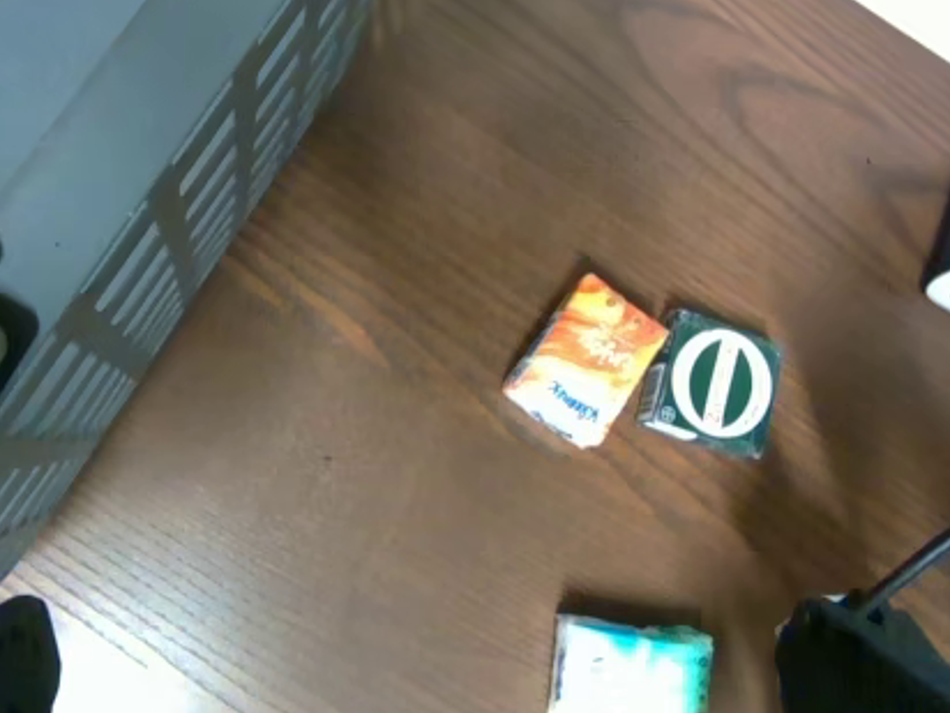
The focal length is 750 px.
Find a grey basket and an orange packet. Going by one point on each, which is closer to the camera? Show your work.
Grey basket: pixel (116, 199), depth: about 17.5 cm
Orange packet: pixel (577, 374), depth: about 36.9 cm
Depths: 17.5 < 36.9
Closer to the camera: grey basket
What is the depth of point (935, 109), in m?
0.464
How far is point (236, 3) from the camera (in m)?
0.184
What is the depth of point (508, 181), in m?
0.410
